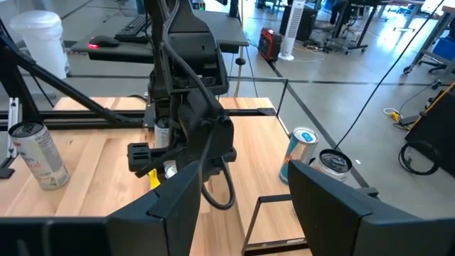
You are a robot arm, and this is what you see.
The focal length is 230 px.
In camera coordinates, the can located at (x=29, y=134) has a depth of seventeen inches.
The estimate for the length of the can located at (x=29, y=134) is six inches.
